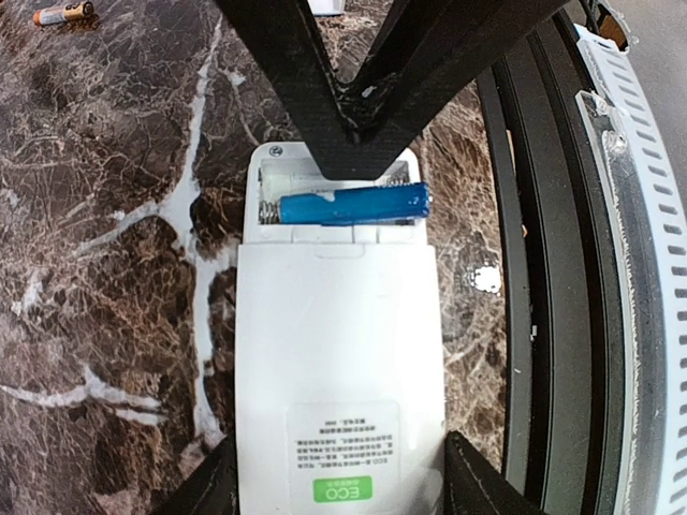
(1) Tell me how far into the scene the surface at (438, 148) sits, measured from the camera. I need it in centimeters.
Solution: Approx. 13.0 cm
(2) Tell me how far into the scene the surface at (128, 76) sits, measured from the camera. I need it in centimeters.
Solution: Approx. 13.0 cm
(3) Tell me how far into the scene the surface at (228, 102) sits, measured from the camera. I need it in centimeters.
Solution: Approx. 12.9 cm
